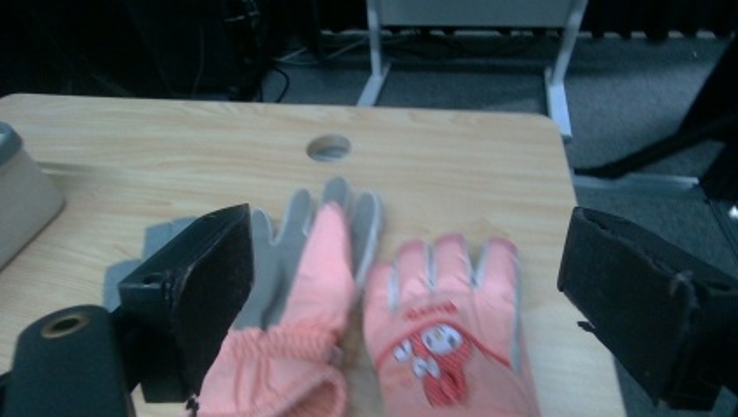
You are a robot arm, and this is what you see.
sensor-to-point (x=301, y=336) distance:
22.9 centimeters
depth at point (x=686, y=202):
106.9 centimeters
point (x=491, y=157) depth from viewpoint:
38.8 centimeters
